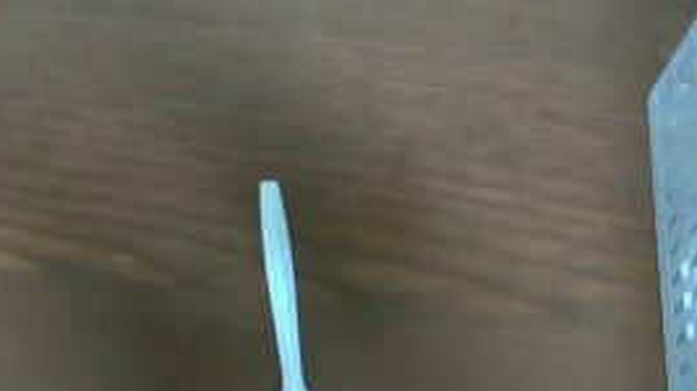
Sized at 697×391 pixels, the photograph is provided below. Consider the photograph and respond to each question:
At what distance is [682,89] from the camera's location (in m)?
0.404

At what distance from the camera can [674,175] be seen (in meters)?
0.398

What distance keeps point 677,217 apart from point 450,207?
0.306ft

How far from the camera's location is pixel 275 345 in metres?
0.353

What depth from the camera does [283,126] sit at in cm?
40.8

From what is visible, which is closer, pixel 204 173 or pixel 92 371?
pixel 92 371

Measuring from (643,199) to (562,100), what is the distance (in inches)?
2.41

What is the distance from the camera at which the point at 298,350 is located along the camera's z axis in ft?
1.151

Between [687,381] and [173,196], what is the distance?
22.5 cm

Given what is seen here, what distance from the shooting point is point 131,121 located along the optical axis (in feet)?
1.306

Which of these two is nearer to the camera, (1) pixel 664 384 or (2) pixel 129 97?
(1) pixel 664 384

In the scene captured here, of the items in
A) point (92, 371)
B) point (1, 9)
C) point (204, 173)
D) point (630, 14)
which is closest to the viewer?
point (92, 371)

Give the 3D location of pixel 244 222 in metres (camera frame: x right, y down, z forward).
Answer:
(-0.047, 0.012, 0.380)

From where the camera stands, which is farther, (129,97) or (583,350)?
(129,97)

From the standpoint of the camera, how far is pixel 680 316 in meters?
0.368

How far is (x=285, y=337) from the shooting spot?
1.155ft

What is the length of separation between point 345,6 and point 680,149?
0.170 m

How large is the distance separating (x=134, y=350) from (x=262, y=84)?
5.80 inches

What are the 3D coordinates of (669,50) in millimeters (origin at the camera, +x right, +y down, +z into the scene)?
(155, -69, 462)

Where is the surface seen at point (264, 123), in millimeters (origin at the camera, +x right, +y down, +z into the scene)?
(-41, -33, 407)

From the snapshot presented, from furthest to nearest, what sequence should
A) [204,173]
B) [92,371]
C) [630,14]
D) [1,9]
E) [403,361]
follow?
1. [630,14]
2. [1,9]
3. [204,173]
4. [403,361]
5. [92,371]

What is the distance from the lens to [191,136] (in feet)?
1.307

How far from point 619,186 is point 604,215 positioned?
0.059 ft
